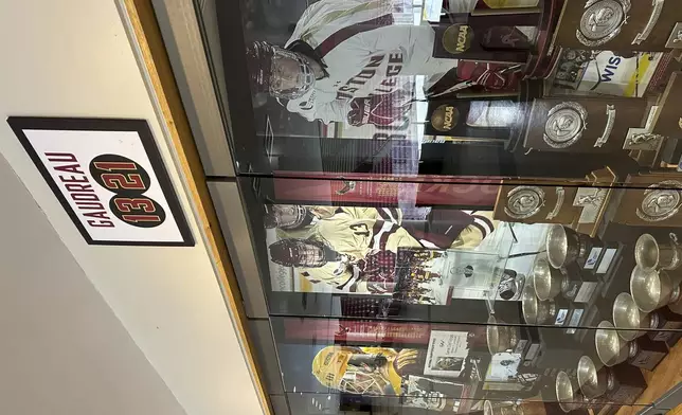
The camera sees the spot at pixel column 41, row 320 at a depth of 357.9cm.
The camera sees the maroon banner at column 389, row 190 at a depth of 339.5cm.
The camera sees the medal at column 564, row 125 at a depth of 317.3cm.
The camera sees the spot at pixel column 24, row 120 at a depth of 297.3cm.
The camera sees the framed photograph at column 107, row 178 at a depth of 313.6cm.
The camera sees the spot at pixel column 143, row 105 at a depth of 292.8cm.
